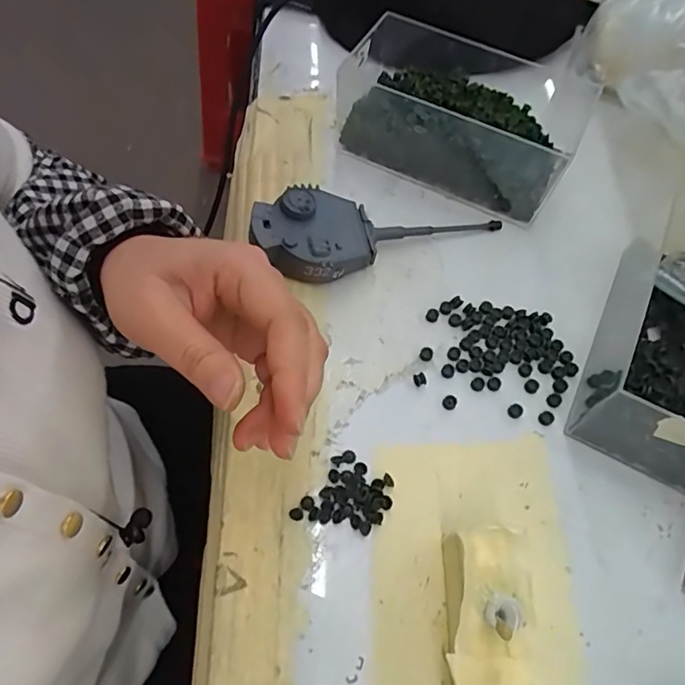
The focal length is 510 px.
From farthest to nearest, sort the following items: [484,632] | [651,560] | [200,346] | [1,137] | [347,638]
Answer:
[1,137] > [651,560] > [347,638] > [484,632] > [200,346]

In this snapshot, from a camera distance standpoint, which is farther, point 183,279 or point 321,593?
point 321,593

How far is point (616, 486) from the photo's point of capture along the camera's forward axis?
1.022 feet

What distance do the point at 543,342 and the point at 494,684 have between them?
0.675 feet

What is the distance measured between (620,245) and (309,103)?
11.36 inches

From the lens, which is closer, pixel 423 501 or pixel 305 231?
pixel 423 501

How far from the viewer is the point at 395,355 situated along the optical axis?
0.342 m

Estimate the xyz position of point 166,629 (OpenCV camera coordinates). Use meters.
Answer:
(-0.132, 0.216, 0.384)

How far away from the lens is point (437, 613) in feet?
0.891

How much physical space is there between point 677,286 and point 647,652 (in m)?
0.226

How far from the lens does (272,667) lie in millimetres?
255

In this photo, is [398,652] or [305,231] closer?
[398,652]

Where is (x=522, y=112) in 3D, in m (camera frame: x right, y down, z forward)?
(0.143, -0.182, 0.406)

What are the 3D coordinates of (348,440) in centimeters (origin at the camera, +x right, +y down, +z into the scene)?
(0.4, 6.0, 31.2)

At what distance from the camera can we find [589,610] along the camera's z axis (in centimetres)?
27.8

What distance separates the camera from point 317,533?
28.6 cm

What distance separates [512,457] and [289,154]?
11.27 inches

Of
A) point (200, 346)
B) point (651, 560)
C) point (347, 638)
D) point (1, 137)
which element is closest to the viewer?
point (200, 346)

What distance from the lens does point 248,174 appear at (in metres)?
0.416

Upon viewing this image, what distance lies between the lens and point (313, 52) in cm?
48.9

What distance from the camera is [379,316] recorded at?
354 millimetres

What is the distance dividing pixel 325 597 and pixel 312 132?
35.3cm

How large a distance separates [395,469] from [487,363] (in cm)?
9.6
